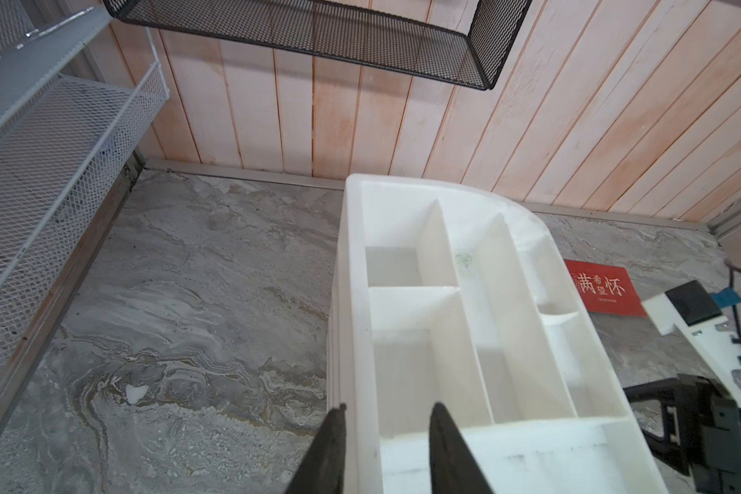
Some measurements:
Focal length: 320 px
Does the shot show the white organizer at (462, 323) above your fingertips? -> Yes.
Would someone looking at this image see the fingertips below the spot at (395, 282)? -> Yes.
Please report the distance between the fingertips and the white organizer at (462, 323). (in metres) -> The separation between the fingertips and the white organizer at (462, 323) measures 0.082 metres.
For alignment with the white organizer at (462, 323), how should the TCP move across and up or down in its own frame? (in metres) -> In the gripper's own frame, pointing the fingers straight at the white organizer at (462, 323) calls for a shift of 0.040 metres to the right and 0.024 metres down.
